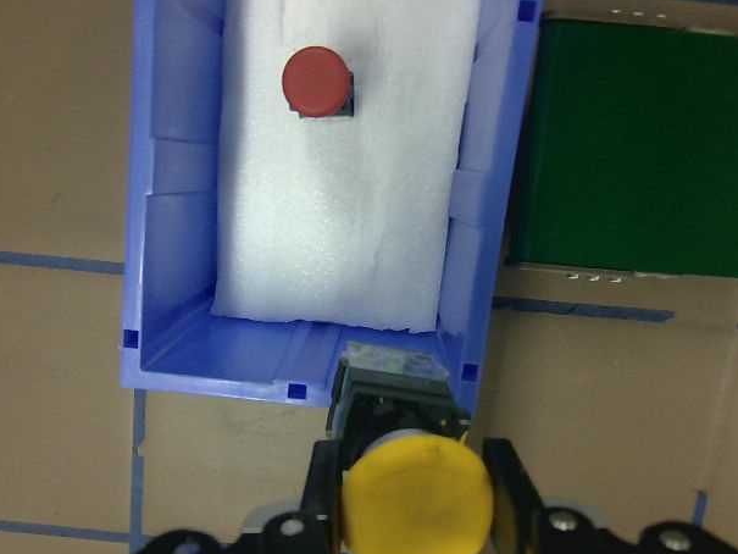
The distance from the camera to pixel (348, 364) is 18 cm.
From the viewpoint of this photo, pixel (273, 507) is 12 cm away.
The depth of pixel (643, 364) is 46 cm.
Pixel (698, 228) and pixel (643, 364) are 14 cm apart.
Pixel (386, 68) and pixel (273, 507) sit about 33 cm from each other.
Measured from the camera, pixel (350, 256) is 41 cm away.
